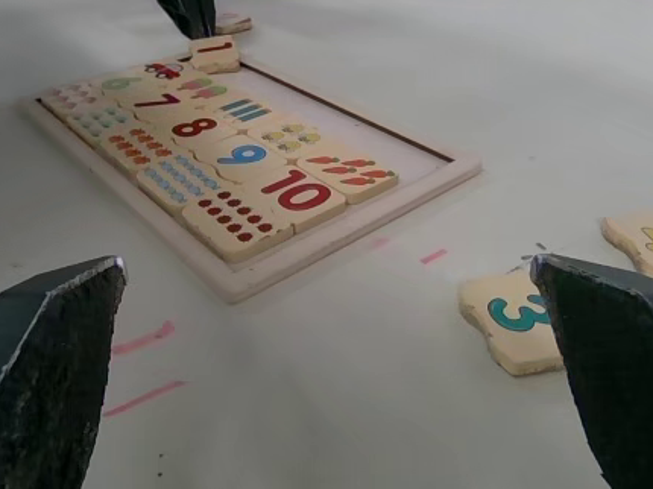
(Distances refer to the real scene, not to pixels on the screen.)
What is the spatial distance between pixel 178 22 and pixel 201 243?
0.22 m

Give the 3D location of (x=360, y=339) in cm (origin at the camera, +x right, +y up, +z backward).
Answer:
(1.0, -2.8, -17.7)

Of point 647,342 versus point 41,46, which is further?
point 41,46

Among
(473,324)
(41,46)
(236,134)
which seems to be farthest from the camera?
(41,46)

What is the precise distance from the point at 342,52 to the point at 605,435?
0.32m

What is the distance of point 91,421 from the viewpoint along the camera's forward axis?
0.08 m

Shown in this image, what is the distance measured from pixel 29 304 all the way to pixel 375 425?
104 mm

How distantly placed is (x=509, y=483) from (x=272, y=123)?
192mm

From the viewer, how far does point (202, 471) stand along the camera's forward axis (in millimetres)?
141

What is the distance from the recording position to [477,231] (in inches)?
8.75

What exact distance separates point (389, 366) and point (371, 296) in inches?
1.13

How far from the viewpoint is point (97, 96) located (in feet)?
1.01

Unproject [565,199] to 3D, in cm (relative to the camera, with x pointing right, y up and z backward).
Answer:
(9.3, 1.8, -24.0)

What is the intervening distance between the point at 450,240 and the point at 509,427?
78 mm

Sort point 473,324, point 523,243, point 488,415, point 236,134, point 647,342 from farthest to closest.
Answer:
point 236,134, point 523,243, point 473,324, point 488,415, point 647,342

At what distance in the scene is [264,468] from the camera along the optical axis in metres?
0.14

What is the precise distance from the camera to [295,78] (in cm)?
33.1

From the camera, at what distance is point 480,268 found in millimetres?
206

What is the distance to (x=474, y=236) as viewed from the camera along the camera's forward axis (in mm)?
220

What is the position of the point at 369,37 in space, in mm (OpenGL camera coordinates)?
(28, 136, -390)

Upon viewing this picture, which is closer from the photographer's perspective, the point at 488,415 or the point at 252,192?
the point at 488,415

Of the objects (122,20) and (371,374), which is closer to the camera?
(371,374)

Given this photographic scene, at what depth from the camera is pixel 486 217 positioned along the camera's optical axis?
0.23 metres
